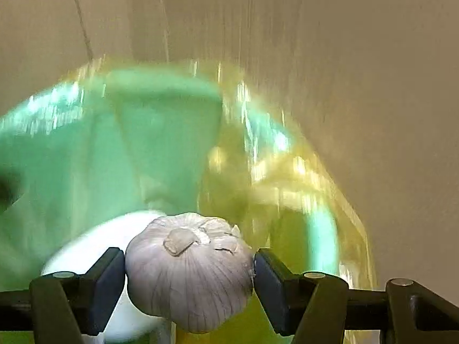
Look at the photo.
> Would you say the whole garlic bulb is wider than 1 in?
Yes
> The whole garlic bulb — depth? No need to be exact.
5 in
